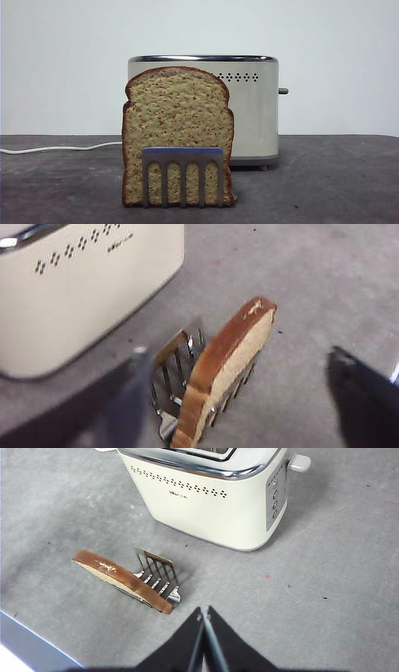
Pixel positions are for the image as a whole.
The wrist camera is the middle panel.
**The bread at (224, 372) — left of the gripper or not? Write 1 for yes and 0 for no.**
1

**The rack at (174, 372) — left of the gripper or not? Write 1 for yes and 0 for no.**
1

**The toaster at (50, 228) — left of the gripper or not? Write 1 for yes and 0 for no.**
1

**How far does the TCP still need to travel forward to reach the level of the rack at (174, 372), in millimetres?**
About 295 millimetres along the axis.

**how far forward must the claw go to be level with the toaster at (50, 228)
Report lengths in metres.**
About 0.229 metres along the axis.

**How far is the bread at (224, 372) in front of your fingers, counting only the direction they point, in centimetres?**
I'd say 18.0 centimetres.

